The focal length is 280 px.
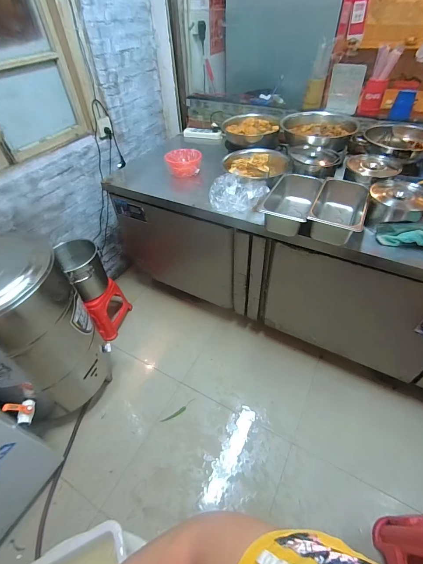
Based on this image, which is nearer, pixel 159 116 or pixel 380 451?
pixel 380 451

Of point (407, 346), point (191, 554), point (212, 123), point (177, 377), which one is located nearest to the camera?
point (191, 554)

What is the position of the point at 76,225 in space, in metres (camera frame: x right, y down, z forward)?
(-0.751, -0.311, 1.548)

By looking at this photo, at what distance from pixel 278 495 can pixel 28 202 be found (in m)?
1.674

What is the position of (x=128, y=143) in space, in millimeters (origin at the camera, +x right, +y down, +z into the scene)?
(-517, -856, 1727)

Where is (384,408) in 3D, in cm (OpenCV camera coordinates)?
(81.1, 59.2, 131.1)

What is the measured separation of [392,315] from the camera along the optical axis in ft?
3.699

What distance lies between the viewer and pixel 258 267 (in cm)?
125.6

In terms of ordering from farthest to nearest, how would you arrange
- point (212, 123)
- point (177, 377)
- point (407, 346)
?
point (212, 123) > point (177, 377) > point (407, 346)

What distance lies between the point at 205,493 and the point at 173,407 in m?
0.374

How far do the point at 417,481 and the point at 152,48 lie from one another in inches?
102.05

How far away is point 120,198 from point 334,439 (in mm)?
1524

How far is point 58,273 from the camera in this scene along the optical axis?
0.995m

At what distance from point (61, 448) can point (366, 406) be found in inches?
56.07

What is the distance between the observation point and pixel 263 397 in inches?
54.50

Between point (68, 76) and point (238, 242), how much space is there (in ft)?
3.884

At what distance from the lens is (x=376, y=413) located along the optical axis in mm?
1302

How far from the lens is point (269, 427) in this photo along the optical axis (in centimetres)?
128.9

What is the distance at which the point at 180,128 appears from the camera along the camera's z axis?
6.450 ft

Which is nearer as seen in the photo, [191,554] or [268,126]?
[191,554]

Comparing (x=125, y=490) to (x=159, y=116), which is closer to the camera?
(x=125, y=490)

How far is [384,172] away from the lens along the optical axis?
42.94 inches

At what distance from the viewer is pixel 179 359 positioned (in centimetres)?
155.3
